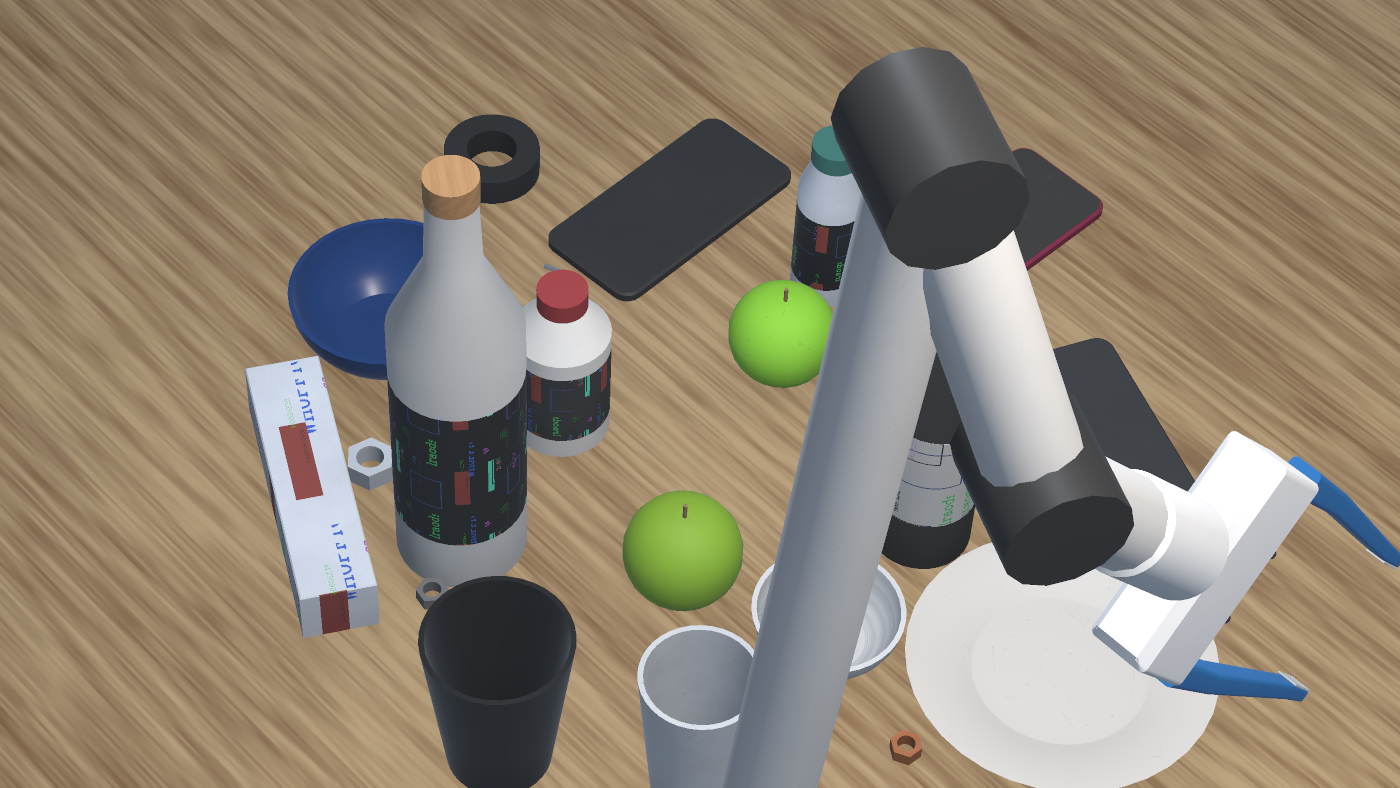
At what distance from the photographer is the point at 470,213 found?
163.8 cm

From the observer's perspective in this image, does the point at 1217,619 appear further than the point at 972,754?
No

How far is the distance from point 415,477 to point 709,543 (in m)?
0.17

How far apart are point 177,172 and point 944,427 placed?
568 millimetres

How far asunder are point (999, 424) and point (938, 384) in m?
0.54

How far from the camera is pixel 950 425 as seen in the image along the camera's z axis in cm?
176.0

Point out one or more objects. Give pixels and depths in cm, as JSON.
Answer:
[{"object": "nut", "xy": [370, 453], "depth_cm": 189.1}]

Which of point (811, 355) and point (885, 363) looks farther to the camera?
point (811, 355)

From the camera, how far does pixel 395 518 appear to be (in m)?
1.84

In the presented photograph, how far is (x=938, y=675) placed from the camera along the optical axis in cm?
179.8

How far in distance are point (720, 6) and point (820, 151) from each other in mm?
288

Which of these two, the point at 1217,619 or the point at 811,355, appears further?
the point at 811,355

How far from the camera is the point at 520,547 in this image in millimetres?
1847

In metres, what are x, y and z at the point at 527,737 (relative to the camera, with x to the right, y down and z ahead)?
(-0.092, 0.182, 1.700)

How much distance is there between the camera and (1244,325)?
1.99 m

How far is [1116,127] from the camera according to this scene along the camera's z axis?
82.65 inches

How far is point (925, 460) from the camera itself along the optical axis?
5.854 ft

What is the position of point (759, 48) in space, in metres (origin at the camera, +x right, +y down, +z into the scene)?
(0.040, -0.230, 2.134)
